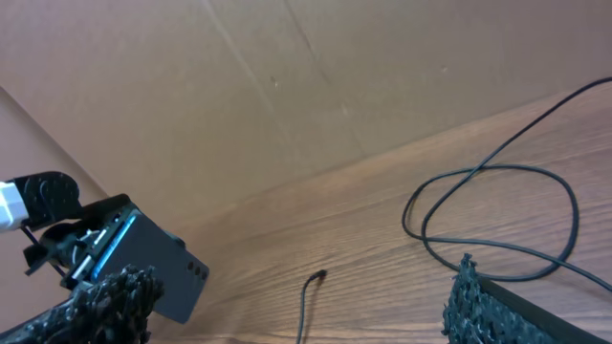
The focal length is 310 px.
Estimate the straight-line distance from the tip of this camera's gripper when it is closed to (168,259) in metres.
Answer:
0.321

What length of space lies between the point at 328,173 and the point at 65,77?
0.683 m

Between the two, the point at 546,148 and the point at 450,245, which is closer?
the point at 450,245

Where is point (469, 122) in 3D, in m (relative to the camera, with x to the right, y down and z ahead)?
(0.307, -0.088, 0.569)

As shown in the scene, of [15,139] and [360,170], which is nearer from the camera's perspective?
[360,170]

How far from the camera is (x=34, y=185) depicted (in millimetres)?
386

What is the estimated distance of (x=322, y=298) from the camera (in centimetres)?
42.3

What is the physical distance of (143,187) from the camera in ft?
3.002

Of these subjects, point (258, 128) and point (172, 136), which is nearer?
point (258, 128)

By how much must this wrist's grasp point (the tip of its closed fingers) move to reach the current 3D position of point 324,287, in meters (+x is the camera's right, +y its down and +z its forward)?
(0.030, 0.129, 0.342)

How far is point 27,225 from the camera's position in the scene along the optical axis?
1.252 ft

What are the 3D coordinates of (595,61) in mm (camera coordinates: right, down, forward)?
(448, -167, 473)

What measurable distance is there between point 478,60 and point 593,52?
15.5 cm

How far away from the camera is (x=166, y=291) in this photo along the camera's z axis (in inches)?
14.28

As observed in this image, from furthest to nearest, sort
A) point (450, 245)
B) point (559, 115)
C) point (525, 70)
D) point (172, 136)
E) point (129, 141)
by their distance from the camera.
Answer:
1. point (129, 141)
2. point (172, 136)
3. point (525, 70)
4. point (559, 115)
5. point (450, 245)

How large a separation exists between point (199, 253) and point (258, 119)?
334 millimetres

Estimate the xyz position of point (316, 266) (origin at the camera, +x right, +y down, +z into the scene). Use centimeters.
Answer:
(2.1, 14.7, 47.8)

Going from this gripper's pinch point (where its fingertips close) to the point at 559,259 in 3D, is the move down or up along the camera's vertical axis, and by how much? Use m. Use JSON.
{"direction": "down", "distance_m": 0.052}

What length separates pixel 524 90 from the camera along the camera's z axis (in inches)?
20.37

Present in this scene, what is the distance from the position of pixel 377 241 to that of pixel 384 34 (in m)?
0.343

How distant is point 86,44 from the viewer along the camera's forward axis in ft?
2.247

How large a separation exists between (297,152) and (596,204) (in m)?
0.505

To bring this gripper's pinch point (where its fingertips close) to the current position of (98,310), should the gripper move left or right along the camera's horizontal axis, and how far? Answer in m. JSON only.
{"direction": "left", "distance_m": 0.047}

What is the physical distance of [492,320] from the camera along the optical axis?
0.248 feet

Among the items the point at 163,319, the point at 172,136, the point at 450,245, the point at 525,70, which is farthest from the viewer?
the point at 172,136

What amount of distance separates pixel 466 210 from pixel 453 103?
234mm

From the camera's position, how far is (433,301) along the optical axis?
0.339m
